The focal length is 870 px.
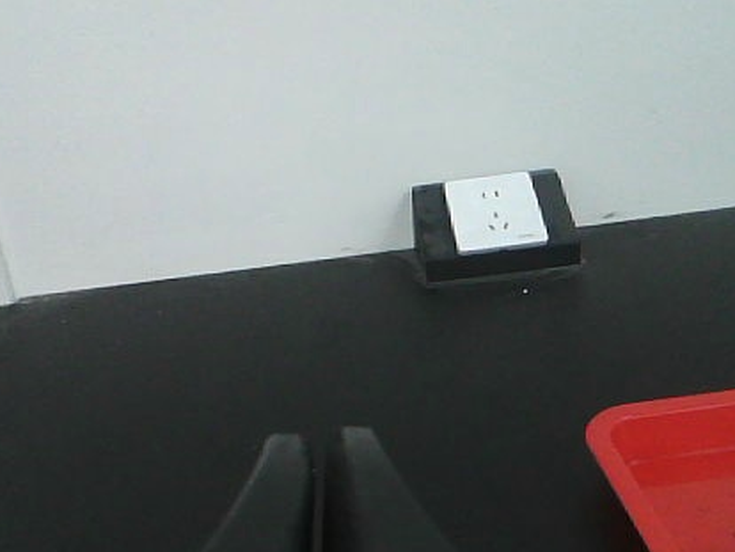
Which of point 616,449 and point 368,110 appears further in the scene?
point 368,110

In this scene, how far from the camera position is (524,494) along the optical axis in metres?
0.550

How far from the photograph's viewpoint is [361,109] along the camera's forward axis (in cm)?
85.2

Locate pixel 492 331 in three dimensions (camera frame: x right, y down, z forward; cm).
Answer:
(10.5, 4.6, 74.3)

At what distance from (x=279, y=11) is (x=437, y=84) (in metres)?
0.166

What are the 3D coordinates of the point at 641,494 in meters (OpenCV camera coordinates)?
(0.151, 0.120, 0.495)

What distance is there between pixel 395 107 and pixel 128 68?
25.6 cm

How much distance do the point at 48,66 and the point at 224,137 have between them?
0.572 feet

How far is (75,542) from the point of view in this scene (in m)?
0.546

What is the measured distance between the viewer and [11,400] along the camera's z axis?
712mm

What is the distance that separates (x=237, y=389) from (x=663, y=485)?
1.059 ft

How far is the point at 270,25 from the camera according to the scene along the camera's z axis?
2.657 ft

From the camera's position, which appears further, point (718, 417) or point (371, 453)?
point (718, 417)

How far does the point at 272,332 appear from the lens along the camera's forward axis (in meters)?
0.777

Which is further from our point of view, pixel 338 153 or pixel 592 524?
pixel 338 153

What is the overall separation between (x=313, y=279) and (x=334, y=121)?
157 mm

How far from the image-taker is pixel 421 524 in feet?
0.297

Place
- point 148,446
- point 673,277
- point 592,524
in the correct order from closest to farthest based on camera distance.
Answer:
point 592,524
point 148,446
point 673,277

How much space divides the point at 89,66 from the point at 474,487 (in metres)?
0.528

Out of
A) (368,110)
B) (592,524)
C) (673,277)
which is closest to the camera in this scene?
(592,524)

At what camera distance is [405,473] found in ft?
1.904

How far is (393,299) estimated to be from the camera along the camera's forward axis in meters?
0.814

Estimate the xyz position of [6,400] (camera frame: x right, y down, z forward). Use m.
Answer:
(-0.298, 0.103, 0.713)
